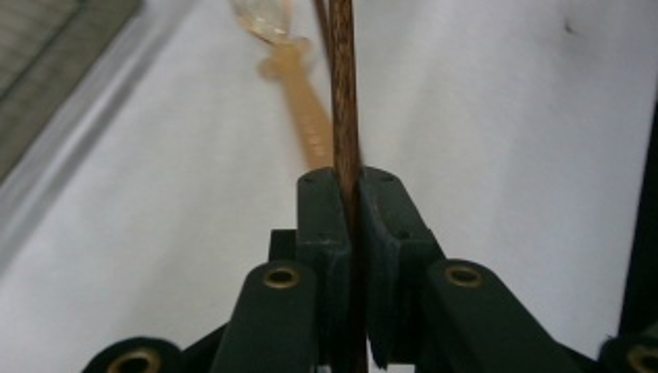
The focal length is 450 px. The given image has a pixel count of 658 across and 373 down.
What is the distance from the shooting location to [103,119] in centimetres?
20.1

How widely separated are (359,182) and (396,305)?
3.1 cm

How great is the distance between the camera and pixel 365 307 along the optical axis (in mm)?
86

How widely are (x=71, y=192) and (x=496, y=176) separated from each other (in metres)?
0.18

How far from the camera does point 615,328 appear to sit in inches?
7.00

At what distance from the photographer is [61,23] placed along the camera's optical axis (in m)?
0.18

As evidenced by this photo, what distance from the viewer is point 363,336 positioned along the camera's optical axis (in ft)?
0.28

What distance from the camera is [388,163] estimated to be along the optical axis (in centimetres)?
19.9

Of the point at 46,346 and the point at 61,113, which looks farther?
the point at 61,113

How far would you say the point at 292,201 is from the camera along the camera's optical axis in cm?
19.1

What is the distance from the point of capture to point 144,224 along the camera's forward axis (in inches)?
7.27

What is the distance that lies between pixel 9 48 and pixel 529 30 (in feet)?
0.77

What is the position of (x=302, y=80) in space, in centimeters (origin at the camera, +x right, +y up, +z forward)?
(-1.3, 5.0, 21.2)

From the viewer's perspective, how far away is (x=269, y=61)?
21.6 cm

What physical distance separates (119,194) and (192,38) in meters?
0.09

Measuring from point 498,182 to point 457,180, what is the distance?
1.8 centimetres

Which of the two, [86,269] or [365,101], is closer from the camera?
[86,269]

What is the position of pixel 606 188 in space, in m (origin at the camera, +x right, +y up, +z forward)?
(0.119, -0.001, 0.199)

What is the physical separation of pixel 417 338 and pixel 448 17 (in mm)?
196

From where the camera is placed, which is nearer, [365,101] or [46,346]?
[46,346]

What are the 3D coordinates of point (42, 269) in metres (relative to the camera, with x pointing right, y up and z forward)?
(-0.115, -0.033, 0.176)
